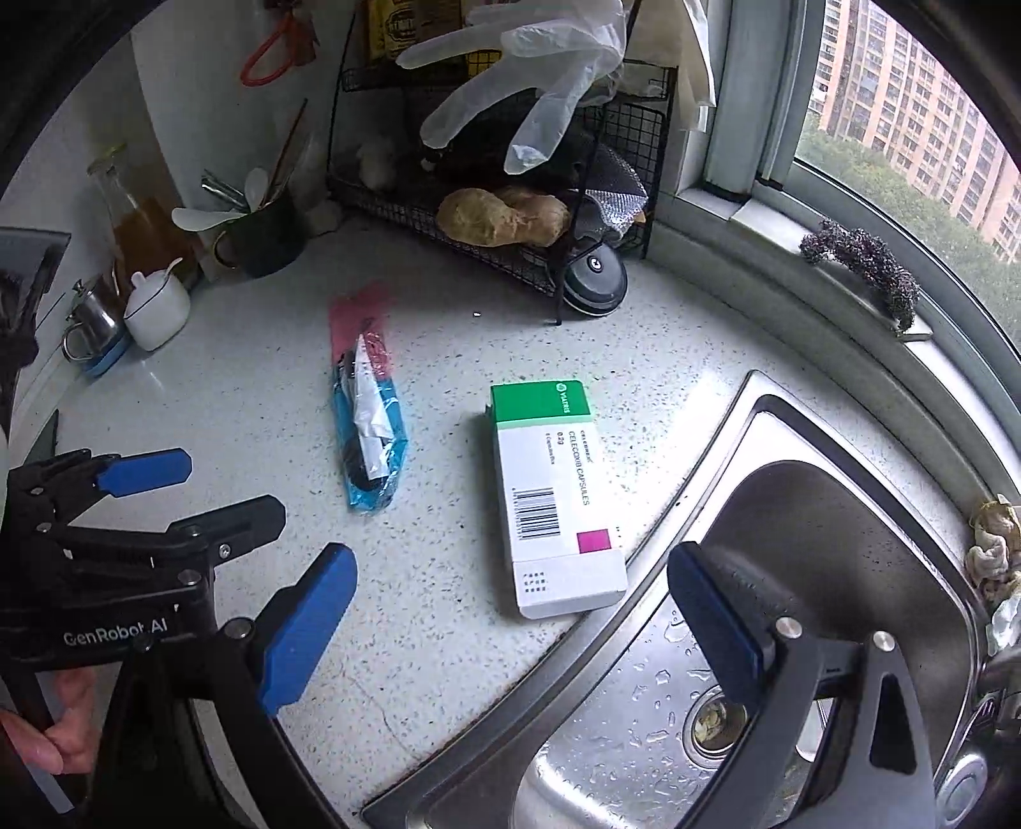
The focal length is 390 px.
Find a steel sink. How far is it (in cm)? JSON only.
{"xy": [830, 542], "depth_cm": 24.7}
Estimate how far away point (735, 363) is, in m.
0.271
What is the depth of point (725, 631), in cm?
6.8
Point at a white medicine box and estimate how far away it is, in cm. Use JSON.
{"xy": [556, 498], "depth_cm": 19.2}
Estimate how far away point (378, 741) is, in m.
0.145
